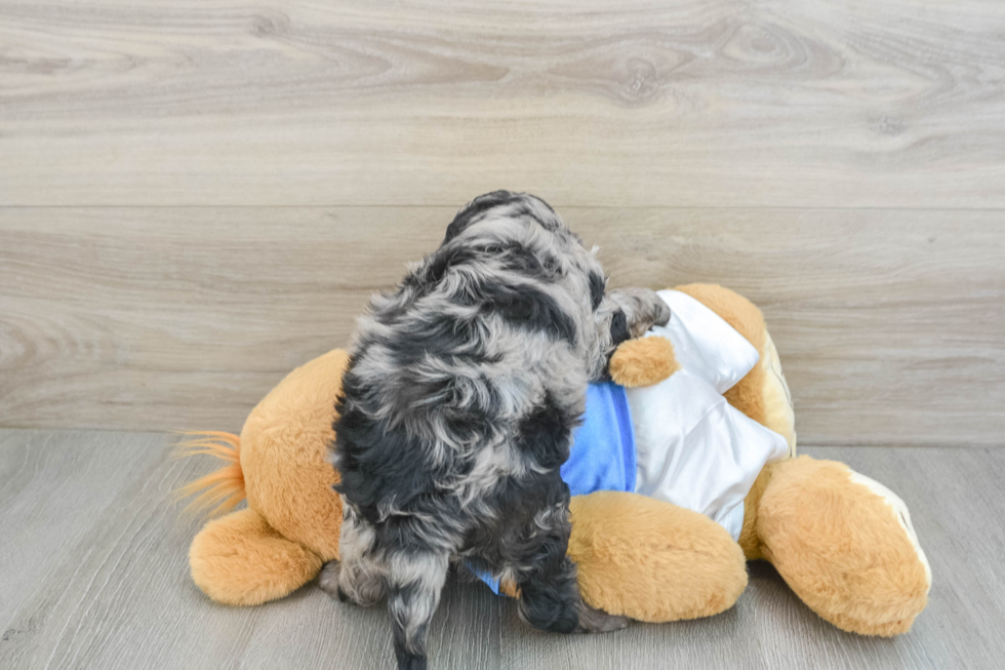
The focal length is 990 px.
[request] Is the blue plush shirt @ (598, 449) at less than 1 m from the camera?
[reply] Yes
[request] Is the merle puppy @ (477, 417) at less than 0.24 m from the camera?
[reply] No
[request] Is the white satin fabric @ (700, 420) at less than 0.9 m from the camera?
[reply] Yes
[request] Is the plush toy at less than 1 m from the camera?
[reply] Yes
[request] Is the spot at (323, 139) at less than 1 m from the camera?
[reply] Yes
[request] Is the spot at (632, 541) at less than 1.2 m from the camera?
[reply] Yes
[request] please estimate depth for the spot at (93, 465)
Use meters.
[reply] 0.735 m
[request] In this image, is the spot at (731, 205) over 1.4 m away from the camera?
[reply] No
